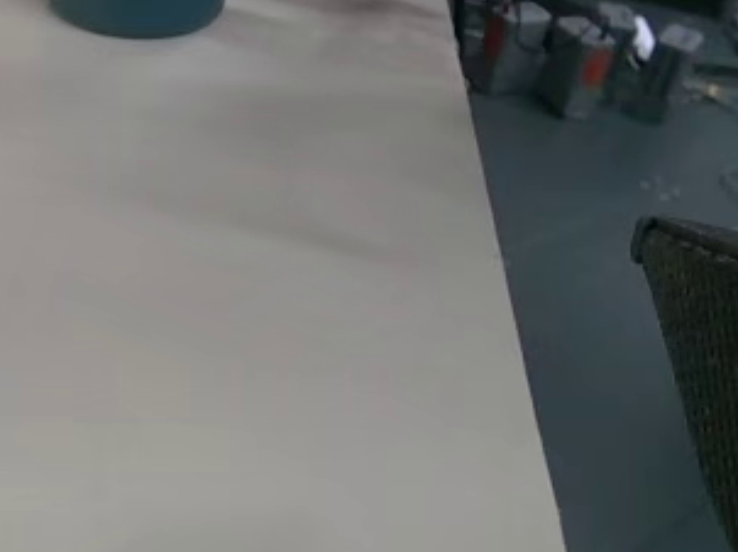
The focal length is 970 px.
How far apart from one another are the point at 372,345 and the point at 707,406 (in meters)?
0.17

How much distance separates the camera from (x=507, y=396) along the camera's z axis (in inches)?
9.95

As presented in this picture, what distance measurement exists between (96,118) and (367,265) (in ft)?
0.35

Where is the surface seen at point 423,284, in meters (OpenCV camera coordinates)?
(0.015, 0.002, 0.281)

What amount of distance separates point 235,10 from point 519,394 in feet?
0.73

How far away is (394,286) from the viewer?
27.8 centimetres

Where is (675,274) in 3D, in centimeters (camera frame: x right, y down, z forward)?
(3.0, 0.0, 10.1)

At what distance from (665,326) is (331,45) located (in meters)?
0.31

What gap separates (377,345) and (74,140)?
4.77 inches

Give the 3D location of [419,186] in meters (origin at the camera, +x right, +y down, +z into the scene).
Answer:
(0.016, -0.030, 0.320)

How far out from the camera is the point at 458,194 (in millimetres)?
322

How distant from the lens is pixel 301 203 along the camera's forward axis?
0.979 feet

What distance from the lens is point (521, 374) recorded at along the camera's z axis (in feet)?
0.85

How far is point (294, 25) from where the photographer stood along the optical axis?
397 millimetres

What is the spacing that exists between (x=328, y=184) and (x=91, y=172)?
7.5 cm

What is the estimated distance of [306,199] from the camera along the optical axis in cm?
30.1

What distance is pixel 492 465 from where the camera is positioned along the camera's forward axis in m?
0.23

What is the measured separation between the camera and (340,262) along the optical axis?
28.0 centimetres
